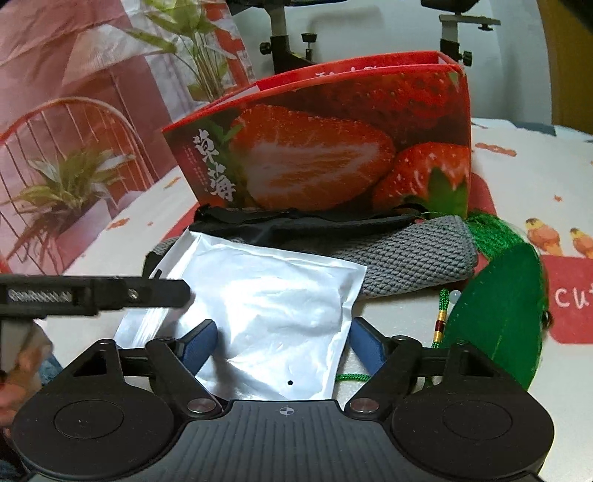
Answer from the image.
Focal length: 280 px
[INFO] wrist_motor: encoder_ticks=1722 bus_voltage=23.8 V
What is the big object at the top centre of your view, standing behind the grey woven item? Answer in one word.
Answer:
Box
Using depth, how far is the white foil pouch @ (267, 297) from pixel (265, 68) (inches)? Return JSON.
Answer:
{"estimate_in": 43.2}
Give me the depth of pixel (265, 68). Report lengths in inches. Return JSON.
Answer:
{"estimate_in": 36.0}
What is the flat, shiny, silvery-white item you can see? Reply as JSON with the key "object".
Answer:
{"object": "pouch"}
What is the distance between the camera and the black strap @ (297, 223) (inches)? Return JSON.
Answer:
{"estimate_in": 8.1}
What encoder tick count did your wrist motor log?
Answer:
The wrist motor logged 1722 encoder ticks.
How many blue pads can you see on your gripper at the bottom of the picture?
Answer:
I can see two blue pads on my gripper.
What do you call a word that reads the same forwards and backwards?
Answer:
A palindrome
